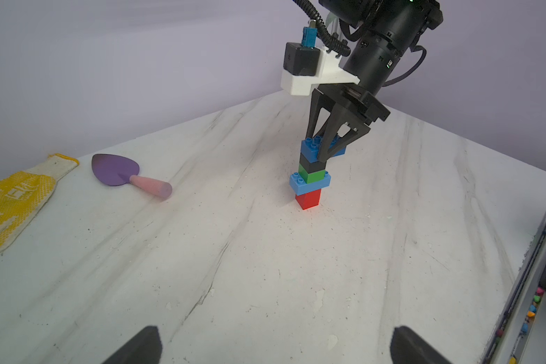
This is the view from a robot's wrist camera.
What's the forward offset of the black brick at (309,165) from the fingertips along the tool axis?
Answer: ~28.6 cm
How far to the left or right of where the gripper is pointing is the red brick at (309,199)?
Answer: 5.2 cm right
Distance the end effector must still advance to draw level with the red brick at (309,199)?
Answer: ~31.6 cm
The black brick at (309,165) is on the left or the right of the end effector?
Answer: right
